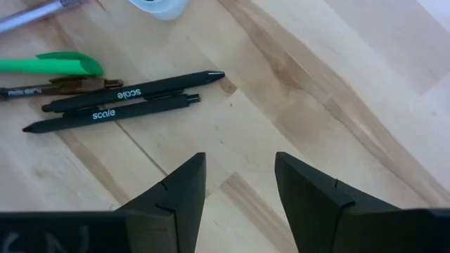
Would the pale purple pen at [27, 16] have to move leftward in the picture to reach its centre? no
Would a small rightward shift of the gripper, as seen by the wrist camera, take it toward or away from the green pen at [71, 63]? away from
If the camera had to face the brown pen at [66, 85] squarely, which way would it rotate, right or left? left
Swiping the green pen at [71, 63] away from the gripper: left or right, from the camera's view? left
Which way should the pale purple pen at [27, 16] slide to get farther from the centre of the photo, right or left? left
